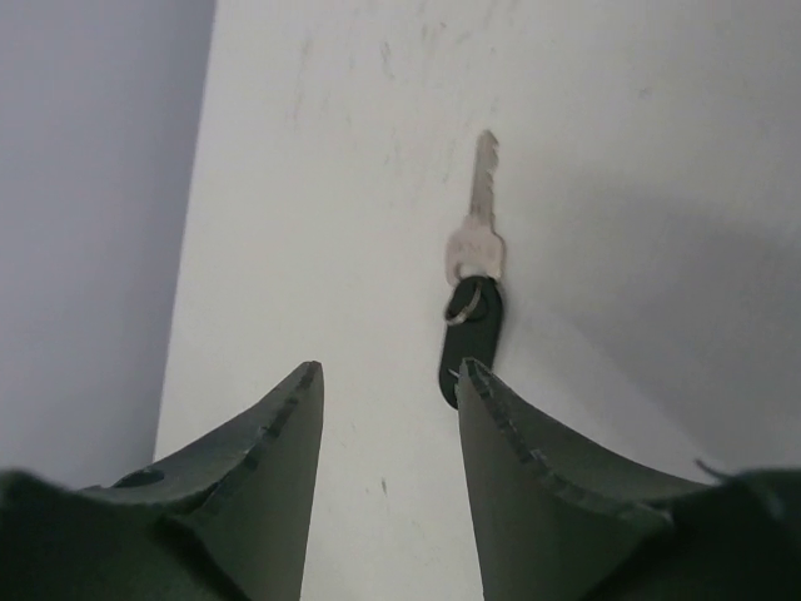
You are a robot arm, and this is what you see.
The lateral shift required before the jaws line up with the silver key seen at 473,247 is 28 mm right.
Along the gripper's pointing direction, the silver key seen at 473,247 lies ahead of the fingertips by 51 mm.
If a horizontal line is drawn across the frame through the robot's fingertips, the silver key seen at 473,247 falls above it.
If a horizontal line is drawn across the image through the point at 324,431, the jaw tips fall above it.
